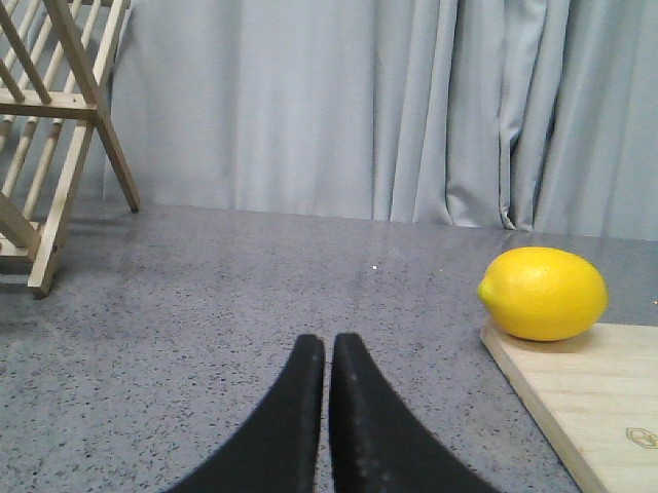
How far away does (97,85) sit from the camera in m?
0.474

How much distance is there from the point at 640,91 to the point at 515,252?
0.524 metres

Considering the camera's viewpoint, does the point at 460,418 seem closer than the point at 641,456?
No

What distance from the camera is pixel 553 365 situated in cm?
32.8

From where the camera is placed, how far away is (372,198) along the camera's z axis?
73.0 centimetres

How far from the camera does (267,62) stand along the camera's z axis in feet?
2.248

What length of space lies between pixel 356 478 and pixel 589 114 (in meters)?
0.748

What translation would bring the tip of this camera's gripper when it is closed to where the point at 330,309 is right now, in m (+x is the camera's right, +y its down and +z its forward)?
(0.001, 0.037, 0.307)

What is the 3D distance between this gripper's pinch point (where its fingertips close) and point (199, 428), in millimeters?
184

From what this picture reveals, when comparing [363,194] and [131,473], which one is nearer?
[131,473]

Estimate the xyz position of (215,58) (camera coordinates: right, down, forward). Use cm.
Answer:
(-14.8, -21.8, 66.1)

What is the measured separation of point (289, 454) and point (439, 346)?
0.327 m

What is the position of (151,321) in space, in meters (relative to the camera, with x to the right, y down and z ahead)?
(-0.132, 0.072, 0.379)

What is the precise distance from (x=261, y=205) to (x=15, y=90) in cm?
33.9

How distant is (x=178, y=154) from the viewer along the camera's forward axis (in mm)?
691

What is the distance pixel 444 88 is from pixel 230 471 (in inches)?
25.95

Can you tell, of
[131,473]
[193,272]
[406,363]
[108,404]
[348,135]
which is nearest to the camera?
[131,473]

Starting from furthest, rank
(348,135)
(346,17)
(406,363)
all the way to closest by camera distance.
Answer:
(348,135) > (346,17) > (406,363)

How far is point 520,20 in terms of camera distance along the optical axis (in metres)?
0.650

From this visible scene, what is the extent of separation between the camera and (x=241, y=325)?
38.5 cm

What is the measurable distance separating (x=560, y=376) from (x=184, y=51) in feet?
1.857

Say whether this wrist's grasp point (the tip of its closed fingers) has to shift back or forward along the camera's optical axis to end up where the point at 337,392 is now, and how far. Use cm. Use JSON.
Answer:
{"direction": "back", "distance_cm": 2.6}

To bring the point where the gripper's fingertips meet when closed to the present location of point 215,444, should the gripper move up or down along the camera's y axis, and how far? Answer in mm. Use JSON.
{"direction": "down", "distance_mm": 78}

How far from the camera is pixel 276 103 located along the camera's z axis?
697mm

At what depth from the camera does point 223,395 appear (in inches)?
11.77

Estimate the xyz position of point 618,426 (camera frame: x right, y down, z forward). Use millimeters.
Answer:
(153, 107, 271)
